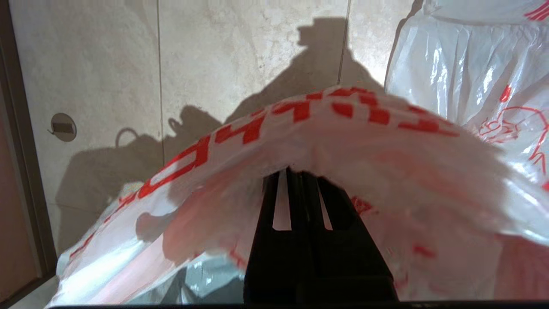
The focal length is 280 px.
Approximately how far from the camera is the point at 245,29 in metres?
0.416

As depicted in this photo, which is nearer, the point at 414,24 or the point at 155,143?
the point at 414,24

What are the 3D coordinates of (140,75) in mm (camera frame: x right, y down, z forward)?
(-233, -137, 468)

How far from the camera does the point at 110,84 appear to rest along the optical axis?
0.485 m

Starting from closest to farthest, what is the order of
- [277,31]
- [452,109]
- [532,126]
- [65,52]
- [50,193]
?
[532,126], [452,109], [277,31], [65,52], [50,193]

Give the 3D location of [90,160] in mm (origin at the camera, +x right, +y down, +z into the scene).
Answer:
(-374, 10, 550)

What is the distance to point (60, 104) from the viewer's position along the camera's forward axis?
51.9cm

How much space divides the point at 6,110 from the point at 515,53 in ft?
2.532

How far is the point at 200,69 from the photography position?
447 millimetres

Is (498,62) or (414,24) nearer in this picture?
(498,62)

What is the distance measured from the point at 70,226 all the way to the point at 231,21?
0.580 metres

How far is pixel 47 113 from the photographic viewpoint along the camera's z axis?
21.01 inches

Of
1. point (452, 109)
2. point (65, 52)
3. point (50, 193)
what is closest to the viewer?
point (452, 109)

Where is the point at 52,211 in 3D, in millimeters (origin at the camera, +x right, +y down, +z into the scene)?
(-507, 127, 618)

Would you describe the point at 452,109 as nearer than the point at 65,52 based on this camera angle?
Yes

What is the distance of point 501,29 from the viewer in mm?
268

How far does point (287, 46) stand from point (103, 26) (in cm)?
31.2

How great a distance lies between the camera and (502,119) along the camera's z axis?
0.860 ft

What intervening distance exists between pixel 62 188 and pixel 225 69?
458mm

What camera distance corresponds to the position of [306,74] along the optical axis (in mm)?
420

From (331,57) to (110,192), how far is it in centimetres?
50.2

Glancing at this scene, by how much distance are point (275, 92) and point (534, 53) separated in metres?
0.302

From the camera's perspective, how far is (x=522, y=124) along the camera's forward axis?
25.1 centimetres
